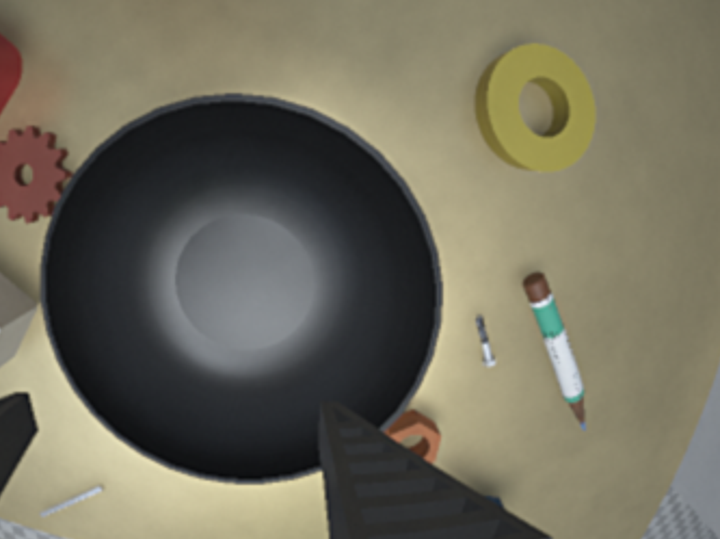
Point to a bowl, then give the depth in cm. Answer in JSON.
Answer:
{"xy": [238, 286], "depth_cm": 24.2}

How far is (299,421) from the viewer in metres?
0.241

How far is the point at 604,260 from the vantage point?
0.270m

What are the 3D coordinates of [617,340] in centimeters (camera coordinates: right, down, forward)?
(17.7, 4.7, 28.6)

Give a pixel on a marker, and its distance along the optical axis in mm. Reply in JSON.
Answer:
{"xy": [556, 340], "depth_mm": 262}

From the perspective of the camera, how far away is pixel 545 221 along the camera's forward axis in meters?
0.259

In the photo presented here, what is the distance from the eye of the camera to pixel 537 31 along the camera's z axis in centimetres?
23.4

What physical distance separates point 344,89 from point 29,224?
19.6 centimetres

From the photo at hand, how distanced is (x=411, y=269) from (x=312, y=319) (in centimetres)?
6.5

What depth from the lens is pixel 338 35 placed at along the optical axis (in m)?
0.222

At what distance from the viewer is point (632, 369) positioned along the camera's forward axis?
11.55 inches

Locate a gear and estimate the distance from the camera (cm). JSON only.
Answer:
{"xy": [42, 167], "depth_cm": 20.7}

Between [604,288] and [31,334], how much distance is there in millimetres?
363

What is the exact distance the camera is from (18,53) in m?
0.195

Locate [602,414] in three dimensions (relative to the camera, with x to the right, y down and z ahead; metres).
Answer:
(0.179, 0.102, 0.299)

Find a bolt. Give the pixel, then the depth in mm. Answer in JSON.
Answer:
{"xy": [485, 343], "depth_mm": 265}

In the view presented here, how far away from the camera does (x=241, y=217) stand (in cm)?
23.4

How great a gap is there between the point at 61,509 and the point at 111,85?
12.06 inches

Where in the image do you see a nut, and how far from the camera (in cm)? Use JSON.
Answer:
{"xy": [418, 425], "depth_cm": 26.0}
